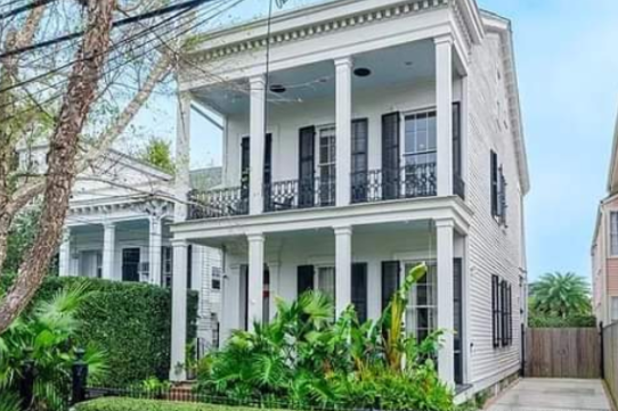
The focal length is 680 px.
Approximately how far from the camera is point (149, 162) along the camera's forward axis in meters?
12.4

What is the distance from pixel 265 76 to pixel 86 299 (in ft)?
18.7

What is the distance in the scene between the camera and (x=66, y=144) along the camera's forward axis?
589 cm

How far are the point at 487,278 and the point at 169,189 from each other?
804 centimetres

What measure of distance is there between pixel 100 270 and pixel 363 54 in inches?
567

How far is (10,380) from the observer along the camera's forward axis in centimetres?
1015

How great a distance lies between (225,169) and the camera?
1641 cm

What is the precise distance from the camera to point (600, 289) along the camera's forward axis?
28387 millimetres

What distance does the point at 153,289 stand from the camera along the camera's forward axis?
15439 mm

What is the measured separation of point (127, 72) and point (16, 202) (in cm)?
272

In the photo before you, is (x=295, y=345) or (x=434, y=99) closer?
(x=295, y=345)

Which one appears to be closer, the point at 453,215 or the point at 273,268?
the point at 453,215

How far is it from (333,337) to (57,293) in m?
5.41

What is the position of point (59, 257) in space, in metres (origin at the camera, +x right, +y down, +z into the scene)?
(-8.11, 1.71, 22.38)

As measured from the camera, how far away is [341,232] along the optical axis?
12857 millimetres

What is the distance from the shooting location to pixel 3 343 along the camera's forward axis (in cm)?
1008

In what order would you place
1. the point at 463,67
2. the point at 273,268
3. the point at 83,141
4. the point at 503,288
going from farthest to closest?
the point at 503,288, the point at 273,268, the point at 463,67, the point at 83,141

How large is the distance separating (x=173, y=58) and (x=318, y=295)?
4.61m

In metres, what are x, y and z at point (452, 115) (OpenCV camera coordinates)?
(2.72, -1.71, 12.81)

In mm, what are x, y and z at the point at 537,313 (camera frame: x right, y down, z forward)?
(14869, 7047, 43465)

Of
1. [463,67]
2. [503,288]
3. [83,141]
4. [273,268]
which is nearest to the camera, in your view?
[83,141]

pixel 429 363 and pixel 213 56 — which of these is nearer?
pixel 429 363

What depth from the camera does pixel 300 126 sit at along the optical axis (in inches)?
616
